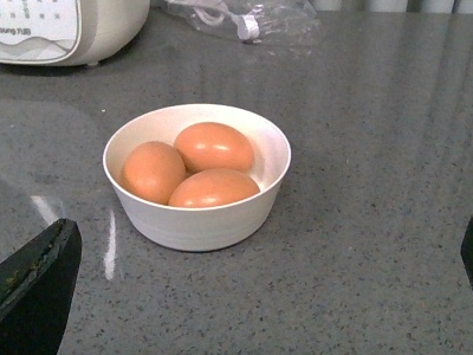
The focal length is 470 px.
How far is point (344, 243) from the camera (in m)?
0.30
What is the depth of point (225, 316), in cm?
25.2
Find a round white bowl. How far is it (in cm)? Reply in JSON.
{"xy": [177, 227], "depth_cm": 26.7}
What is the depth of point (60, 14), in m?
0.46
